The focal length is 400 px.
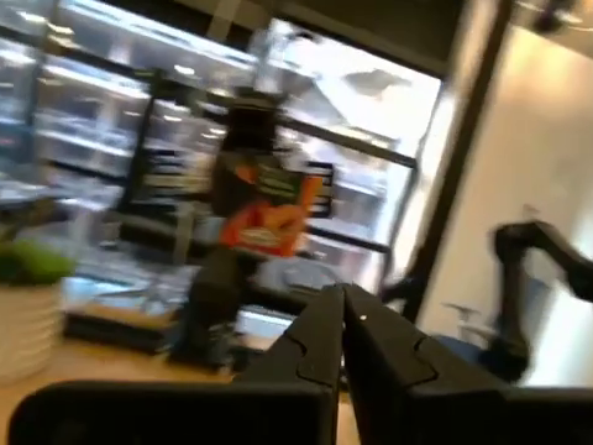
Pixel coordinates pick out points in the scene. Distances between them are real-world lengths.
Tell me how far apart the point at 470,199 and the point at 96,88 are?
8.958 feet

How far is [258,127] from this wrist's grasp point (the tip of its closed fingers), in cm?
32.8

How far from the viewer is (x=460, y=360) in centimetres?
6.3

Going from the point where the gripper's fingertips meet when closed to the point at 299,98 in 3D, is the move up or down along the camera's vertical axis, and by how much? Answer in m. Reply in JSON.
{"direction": "up", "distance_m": 0.872}

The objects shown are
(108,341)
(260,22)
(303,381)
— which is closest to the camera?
(303,381)

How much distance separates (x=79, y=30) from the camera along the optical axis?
2708mm

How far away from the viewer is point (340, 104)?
108.35 inches

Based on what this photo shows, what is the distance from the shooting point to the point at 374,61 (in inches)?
105.60

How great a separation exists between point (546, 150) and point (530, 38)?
0.77m

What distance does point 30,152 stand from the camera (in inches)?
110.98

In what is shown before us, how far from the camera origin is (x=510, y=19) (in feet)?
2.21

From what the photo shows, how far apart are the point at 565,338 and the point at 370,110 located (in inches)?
79.28

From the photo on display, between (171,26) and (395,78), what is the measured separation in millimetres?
1549

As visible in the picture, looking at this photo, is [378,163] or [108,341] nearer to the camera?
[108,341]

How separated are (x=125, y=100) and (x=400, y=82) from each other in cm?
189.5

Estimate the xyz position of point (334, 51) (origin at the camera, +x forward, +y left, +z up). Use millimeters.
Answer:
(2682, -252, 1145)

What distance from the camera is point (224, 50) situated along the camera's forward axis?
2702 mm

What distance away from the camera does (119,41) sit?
2716 millimetres

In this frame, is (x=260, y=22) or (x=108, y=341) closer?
(x=108, y=341)

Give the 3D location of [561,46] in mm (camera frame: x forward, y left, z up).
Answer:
(2688, -1792, 1190)

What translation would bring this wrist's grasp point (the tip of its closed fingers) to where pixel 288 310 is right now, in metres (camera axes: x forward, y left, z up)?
(0.942, 0.031, -0.212)

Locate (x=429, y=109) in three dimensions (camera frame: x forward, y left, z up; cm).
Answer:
(271.5, -90.2, 76.7)

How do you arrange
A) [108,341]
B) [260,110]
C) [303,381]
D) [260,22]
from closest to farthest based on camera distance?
[303,381] < [260,110] < [108,341] < [260,22]

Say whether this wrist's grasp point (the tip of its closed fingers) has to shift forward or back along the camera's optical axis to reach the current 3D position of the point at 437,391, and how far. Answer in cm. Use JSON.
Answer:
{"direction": "back", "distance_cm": 6.1}

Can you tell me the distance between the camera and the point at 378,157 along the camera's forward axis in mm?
2837

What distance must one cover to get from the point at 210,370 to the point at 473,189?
2638 mm
